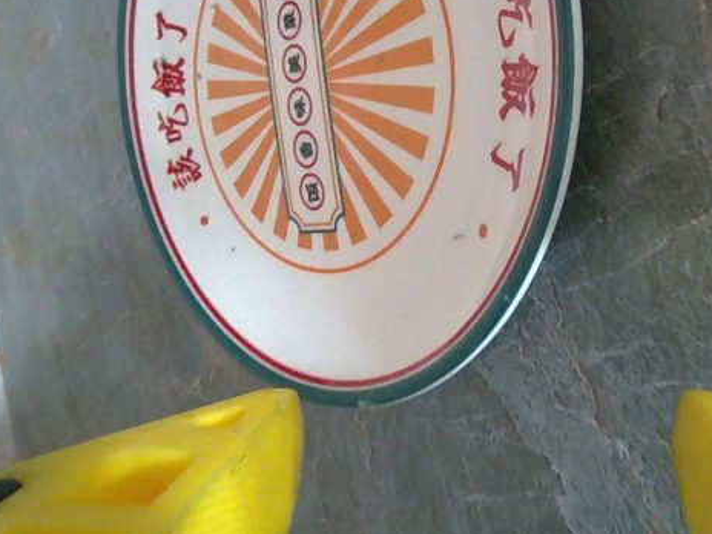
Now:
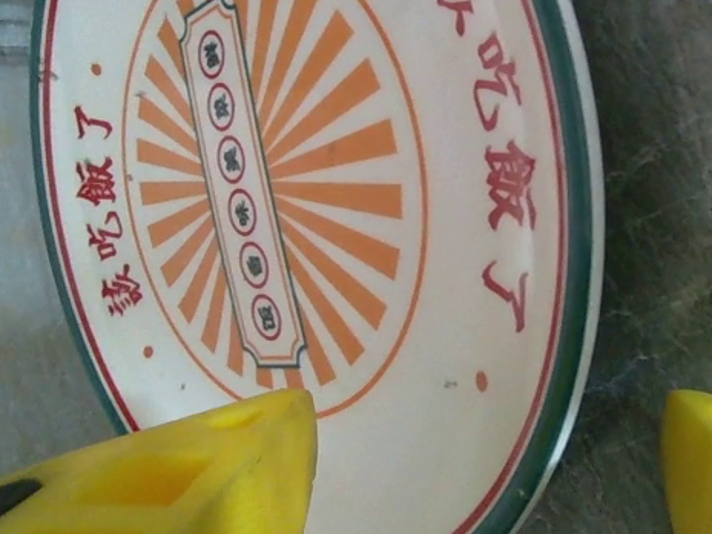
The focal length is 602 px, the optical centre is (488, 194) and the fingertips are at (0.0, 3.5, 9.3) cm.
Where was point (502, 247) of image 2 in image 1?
[508, 132]
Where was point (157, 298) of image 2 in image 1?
[215, 177]
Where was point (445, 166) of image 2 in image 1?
[471, 73]
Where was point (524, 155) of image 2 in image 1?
[530, 64]
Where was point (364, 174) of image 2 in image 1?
[406, 78]
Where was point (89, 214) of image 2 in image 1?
[161, 104]
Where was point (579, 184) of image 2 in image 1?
[566, 84]
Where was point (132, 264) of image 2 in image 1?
[195, 148]
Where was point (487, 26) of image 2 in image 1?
out of view
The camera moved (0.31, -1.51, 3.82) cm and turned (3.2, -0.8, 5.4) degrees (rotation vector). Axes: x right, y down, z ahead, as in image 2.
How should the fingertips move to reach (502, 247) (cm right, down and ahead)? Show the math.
In image 1: (508, 132)
Lens distortion: small
Without the rotation = (508, 132) rotated by (-3.2, 0.8, -5.4) degrees = (512, 164)
Disparity in y = 164 - 247 = -83 px
Pixels from centre = 164 - 194 = -30 px
Depth = (focal length * move down - pixels from centre * move ahead) / disparity = (602 * (-1.51) - (-30) * 3.82) / (-83) = (-909.02 - (-114.6)) / (-83) = -794.42 / (-83) = 9.6 cm
Right of the camera = (x - centre x) * depth / focal length = (502 - 488) * 9.6 / 602 = 0.2 cm
Down from the camera = (y - centre y) * depth / focal length = (247 - 194) * 9.6 / 602 = 0.8 cm
Offset = (right, down, depth) - fingertips = (0.2, 0.8, 9.6) - (0.0, 3.5, 9.3) = (0.2, -2.7, 0.3) cm
Would closing now pinch that exact spot? no
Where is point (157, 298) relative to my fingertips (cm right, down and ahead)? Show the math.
In image 1: (215, 177)
Lens distortion: small
Without the rotation = (215, 177) rotated by (-3.2, 0.8, -5.4) degrees = (226, 236)
Disparity in x = 226 - 157 = 69 px
Pixels from centre = 226 - 488 = -262 px
Depth = (focal length * move right - pixels from centre * move ahead) / disparity = (602 * 0.31 - (-262) * 3.82) / 69 = (186.62 - (-1000.84)) / 69 = 1187.46 / 69 = 17.2 cm
Right of the camera = (x - centre x) * depth / focal length = (157 - 488) * 17.2 / 602 = -9.5 cm
Down from the camera = (y - centre y) * depth / focal length = (298 - 194) * 17.2 / 602 = 3.0 cm
Offset = (right, down, depth) - fingertips = (-9.5, 3.0, 17.2) - (0.0, 3.5, 9.3) = (-9.5, -0.5, 7.9) cm
Would closing now pinch that exact spot? no
